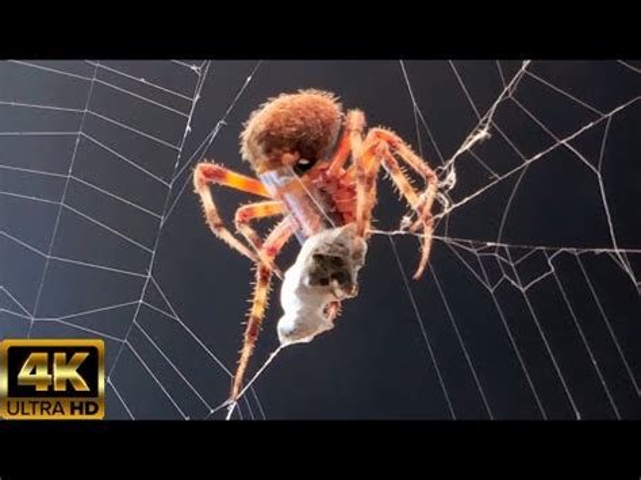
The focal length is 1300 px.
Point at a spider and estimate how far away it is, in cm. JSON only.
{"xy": [310, 189], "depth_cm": 14.3}
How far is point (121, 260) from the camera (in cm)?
16.4
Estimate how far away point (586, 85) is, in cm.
15.4
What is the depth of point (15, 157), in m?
0.16
